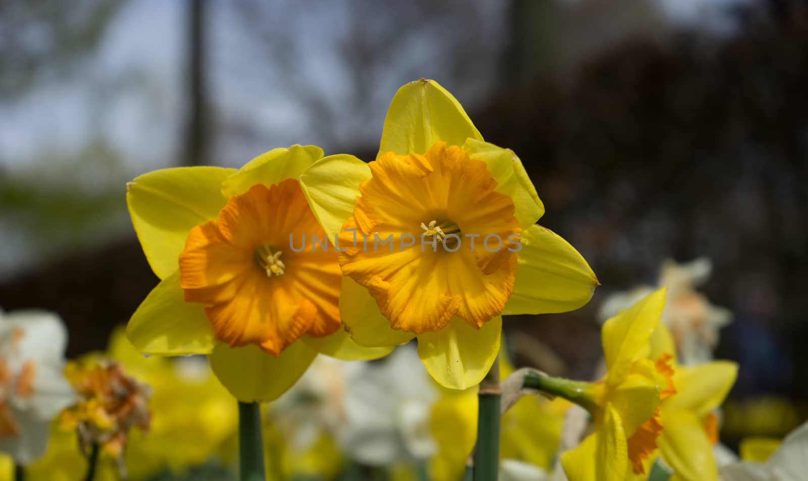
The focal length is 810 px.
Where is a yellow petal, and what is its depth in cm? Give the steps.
Pixel: (173, 210)
Endpoints: (143, 251), (204, 167)
Apparent size = √((204 − 143)² + (251 − 167)²) = 104 px
True size ≈ 3.6 cm
Distance from the camera = focal length × true size / apparent size = 810 × 3.6 / 104 = 28.0 cm
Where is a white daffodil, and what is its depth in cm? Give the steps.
Pixel: (681, 309)
Endpoints: (638, 286), (717, 331)
Apparent size = √((717 − 638)² + (331 − 286)²) = 91 px
True size ≈ 5.5 cm
Distance from the camera = focal length × true size / apparent size = 810 × 5.5 / 91 = 49.0 cm
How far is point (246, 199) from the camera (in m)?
0.269
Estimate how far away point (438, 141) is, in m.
0.267
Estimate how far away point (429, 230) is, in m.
0.269
